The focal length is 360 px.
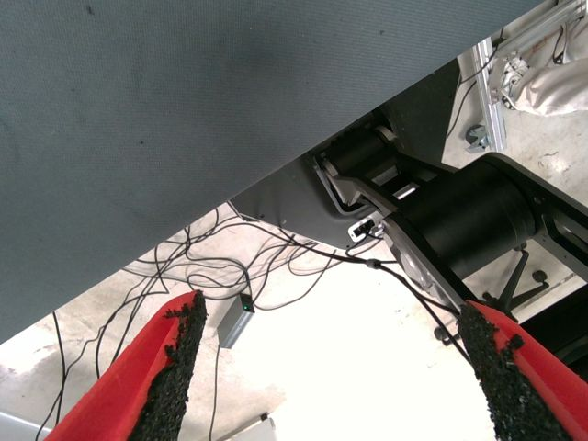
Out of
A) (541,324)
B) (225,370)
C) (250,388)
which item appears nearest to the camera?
(541,324)

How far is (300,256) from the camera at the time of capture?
4.348 feet

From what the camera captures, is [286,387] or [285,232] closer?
[285,232]

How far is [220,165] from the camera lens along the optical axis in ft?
0.516

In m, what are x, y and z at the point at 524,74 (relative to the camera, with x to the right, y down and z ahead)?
(0.759, -0.507, 1.198)

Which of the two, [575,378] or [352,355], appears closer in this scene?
[575,378]

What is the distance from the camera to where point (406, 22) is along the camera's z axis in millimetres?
148

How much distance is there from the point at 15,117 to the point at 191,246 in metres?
1.121

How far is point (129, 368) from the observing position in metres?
0.067

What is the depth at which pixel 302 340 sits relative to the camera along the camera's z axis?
5.151ft

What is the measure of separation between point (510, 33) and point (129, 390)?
4.503 ft

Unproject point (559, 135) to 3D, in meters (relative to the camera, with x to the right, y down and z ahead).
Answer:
(1.069, -0.367, 1.459)

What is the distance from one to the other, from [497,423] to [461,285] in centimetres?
32.3

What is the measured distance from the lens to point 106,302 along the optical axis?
3.957 ft

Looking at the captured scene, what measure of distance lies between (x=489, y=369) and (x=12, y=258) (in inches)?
7.16

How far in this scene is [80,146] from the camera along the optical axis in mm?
137

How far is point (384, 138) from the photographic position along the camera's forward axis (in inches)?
30.99

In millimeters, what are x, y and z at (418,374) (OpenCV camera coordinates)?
(661, 840, 1986)

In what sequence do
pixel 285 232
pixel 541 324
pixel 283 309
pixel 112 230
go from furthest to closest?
pixel 283 309 → pixel 285 232 → pixel 541 324 → pixel 112 230

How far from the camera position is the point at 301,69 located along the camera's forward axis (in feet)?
0.479

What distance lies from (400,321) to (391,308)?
0.385 feet

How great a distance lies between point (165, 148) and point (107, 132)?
0.85 inches

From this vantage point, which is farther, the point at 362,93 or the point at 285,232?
the point at 285,232
